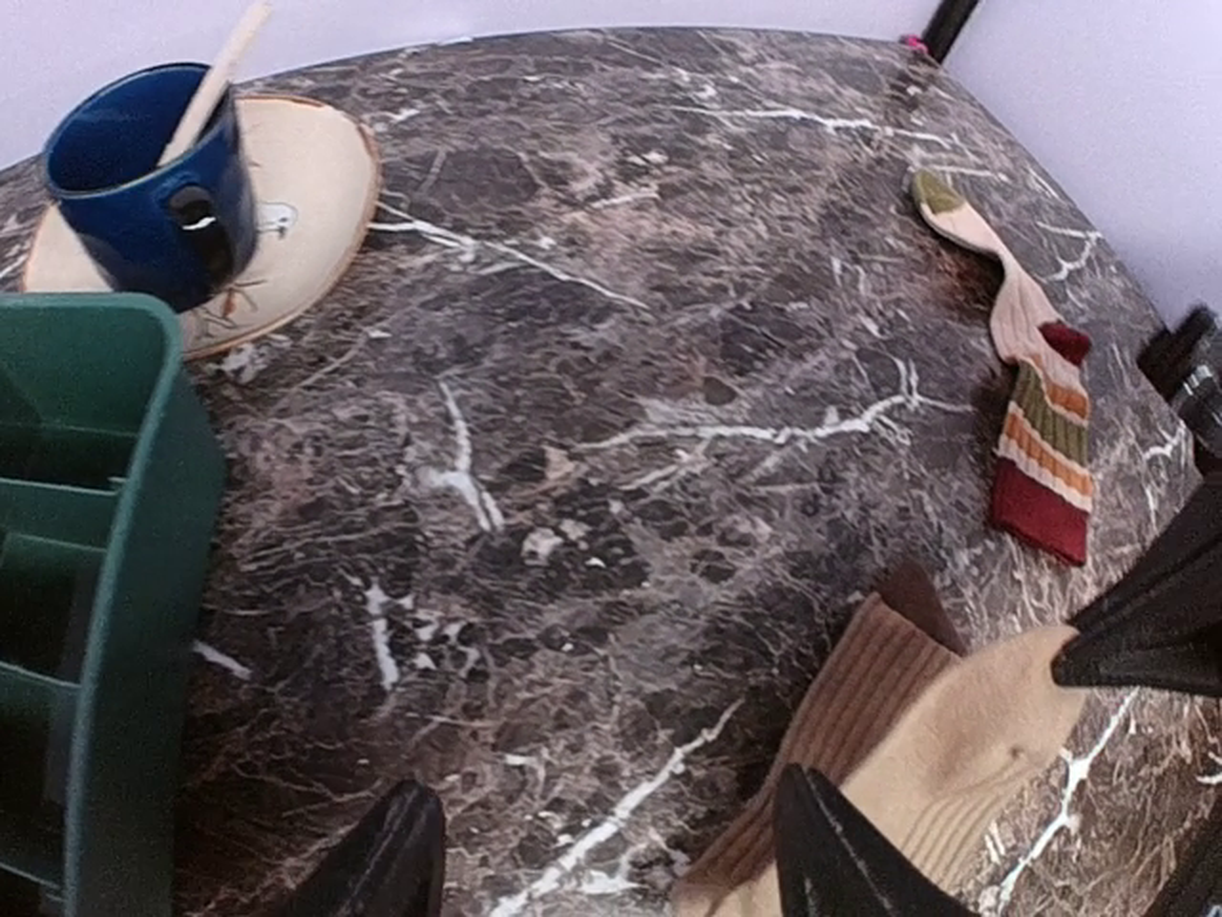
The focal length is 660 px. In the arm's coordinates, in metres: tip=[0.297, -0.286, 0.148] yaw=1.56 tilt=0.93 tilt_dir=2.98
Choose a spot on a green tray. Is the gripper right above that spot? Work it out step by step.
Green tray: at (86, 711)
Spot straight below the gripper: (530, 793)
Offset right in the picture ~ -0.120 m
Offset up in the picture ~ 0.007 m
Picture right, in the arm's axes = (cos(yaw), sin(yaw)) = (cos(1.56), sin(1.56)) = (0.011, 1.000)
Picture up, in the arm's axes = (-sin(yaw), cos(yaw)) = (-1.000, 0.011)
Move = offset right * picture right + offset up * picture up = -0.120 * (0.011, 1.000) + 0.007 * (-1.000, 0.011) = (-0.008, -0.120) m
Target = tip + move = (0.297, -0.286) + (-0.008, -0.120) = (0.289, -0.406) m
Distance to move = sqrt((-0.008)**2 + (-0.120)**2) = 0.120 m
Lined up (within 0.02 m)? 0.120 >= 0.02, so no
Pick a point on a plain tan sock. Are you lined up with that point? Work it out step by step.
Plain tan sock: at (884, 660)
Spot straight below the gripper: (530, 793)
Offset right in the picture ~ 0.141 m
Offset up in the picture ~ 0.045 m
Picture right, in the arm's axes = (cos(yaw), sin(yaw)) = (cos(1.56), sin(1.56)) = (0.011, 1.000)
Picture up, in the arm's axes = (-sin(yaw), cos(yaw)) = (-1.000, 0.011)
Move = offset right * picture right + offset up * picture up = 0.141 * (0.011, 1.000) + 0.045 * (-1.000, 0.011) = (-0.043, 0.141) m
Target = tip + move = (0.297, -0.286) + (-0.043, 0.141) = (0.254, -0.145) m
Distance to move = sqrt((-0.043)**2 + 0.141**2) = 0.147 m
Lined up (within 0.02 m)? 0.147 >= 0.02, so no
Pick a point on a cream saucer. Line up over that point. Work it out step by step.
Cream saucer: at (316, 170)
Spot straight below the gripper: (530, 793)
Offset right in the picture ~ -0.127 m
Offset up in the picture ~ 0.280 m
Picture right, in the arm's axes = (cos(yaw), sin(yaw)) = (cos(1.56), sin(1.56)) = (0.011, 1.000)
Picture up, in the arm's axes = (-sin(yaw), cos(yaw)) = (-1.000, 0.011)
Move = offset right * picture right + offset up * picture up = -0.127 * (0.011, 1.000) + 0.280 * (-1.000, 0.011) = (-0.281, -0.124) m
Target = tip + move = (0.297, -0.286) + (-0.281, -0.124) = (0.016, -0.410) m
Distance to move = sqrt((-0.281)**2 + (-0.124)**2) = 0.307 m
Lined up to begin with (within 0.02 m)? 0.307 >= 0.02, so no
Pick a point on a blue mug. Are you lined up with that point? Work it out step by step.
Blue mug: at (201, 237)
Spot straight below the gripper: (530, 793)
Offset right in the picture ~ -0.133 m
Offset up in the picture ~ 0.167 m
Picture right, in the arm's axes = (cos(yaw), sin(yaw)) = (cos(1.56), sin(1.56)) = (0.011, 1.000)
Picture up, in the arm's axes = (-sin(yaw), cos(yaw)) = (-1.000, 0.011)
Move = offset right * picture right + offset up * picture up = -0.133 * (0.011, 1.000) + 0.167 * (-1.000, 0.011) = (-0.168, -0.131) m
Target = tip + move = (0.297, -0.286) + (-0.168, -0.131) = (0.129, -0.417) m
Distance to move = sqrt((-0.168)**2 + (-0.131)**2) = 0.213 m
Lined up (within 0.02 m)? 0.213 >= 0.02, so no
